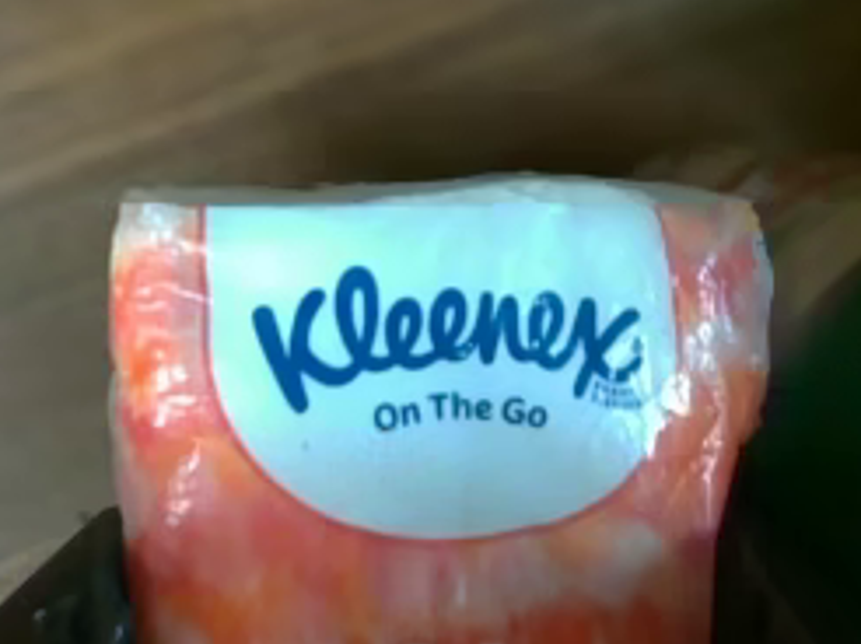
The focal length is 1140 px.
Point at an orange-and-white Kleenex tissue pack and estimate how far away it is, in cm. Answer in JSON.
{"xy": [442, 369], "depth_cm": 7.6}
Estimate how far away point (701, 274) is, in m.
0.080
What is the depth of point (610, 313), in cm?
7.8
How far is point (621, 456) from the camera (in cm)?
7.7
